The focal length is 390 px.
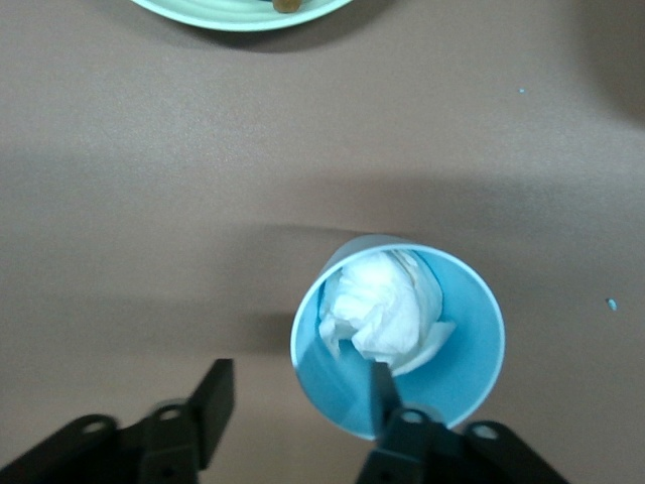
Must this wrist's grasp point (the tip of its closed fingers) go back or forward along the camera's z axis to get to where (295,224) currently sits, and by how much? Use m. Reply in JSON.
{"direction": "forward", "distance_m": 0.050}

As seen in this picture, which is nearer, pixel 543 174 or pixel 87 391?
pixel 543 174

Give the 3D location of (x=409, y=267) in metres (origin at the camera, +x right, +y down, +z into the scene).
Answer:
(0.039, 0.010, 0.183)

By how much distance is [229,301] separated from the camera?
22.3 cm

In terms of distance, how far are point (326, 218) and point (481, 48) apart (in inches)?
4.62

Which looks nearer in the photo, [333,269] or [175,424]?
[175,424]

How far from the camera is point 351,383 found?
0.17 m

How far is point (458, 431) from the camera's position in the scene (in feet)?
0.78

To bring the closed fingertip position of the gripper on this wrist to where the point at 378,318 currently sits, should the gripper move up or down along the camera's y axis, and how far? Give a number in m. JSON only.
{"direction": "up", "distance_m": 0.029}

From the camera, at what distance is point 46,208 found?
212 mm

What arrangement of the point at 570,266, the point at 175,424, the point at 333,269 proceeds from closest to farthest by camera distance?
1. the point at 175,424
2. the point at 333,269
3. the point at 570,266

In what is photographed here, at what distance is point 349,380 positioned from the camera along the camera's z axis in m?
0.17

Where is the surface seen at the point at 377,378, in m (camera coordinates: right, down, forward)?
(0.019, 0.048, 0.142)

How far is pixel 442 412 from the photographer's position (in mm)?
148

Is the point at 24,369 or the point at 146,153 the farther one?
the point at 24,369

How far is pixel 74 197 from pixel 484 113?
0.736ft

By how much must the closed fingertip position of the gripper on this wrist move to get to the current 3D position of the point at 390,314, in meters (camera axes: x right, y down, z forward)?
(0.040, -0.031, 0.016)

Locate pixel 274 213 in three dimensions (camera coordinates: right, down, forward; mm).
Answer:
(-28, -18, 213)

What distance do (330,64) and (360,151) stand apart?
4.7cm

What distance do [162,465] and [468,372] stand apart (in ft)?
0.37

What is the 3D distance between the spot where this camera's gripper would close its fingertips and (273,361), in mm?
69

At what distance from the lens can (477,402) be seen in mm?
142

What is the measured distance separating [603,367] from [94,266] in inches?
11.94

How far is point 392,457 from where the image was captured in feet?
0.30

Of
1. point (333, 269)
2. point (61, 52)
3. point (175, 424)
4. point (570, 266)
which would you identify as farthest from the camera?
point (570, 266)

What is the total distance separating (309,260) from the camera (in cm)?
21.9

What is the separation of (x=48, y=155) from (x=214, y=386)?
0.16m
